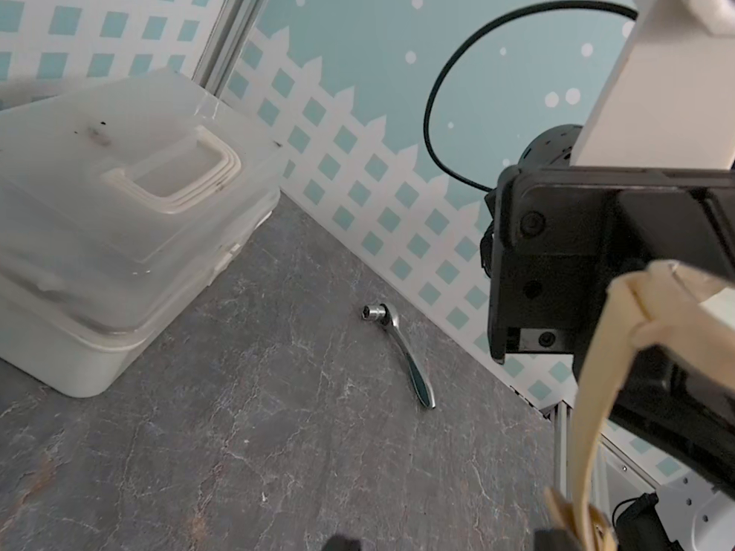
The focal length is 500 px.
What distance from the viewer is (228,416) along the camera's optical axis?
1.479ft

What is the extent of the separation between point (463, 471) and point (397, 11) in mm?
578

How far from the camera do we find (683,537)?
1.418 feet

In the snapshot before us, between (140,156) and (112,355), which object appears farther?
(140,156)

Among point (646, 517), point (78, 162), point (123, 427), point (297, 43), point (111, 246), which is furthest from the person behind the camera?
point (297, 43)

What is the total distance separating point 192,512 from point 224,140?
29.8 cm

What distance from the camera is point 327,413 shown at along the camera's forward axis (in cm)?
51.0

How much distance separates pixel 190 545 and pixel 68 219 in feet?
0.715

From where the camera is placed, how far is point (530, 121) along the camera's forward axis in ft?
2.246

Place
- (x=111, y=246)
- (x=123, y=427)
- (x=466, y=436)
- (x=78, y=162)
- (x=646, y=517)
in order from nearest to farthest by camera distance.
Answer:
(x=111, y=246)
(x=78, y=162)
(x=123, y=427)
(x=646, y=517)
(x=466, y=436)

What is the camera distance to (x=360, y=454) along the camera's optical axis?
49.7cm

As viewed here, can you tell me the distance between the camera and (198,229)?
395 millimetres

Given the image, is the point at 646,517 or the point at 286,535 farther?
the point at 646,517

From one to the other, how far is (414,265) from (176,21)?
458mm

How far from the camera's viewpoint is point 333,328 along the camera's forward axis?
61.0 centimetres

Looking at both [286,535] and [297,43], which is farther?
[297,43]

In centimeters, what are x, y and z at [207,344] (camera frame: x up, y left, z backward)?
(-6.1, 14.4, -49.4)

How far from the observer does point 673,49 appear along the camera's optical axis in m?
0.127

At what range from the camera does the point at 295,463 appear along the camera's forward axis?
45.1 cm

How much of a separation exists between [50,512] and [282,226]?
420mm

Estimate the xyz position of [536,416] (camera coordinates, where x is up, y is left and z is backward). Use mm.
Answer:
(-202, -260, -725)

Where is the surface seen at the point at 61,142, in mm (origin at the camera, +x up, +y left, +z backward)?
(83, 202, -373)

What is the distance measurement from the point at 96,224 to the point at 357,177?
1.646 ft
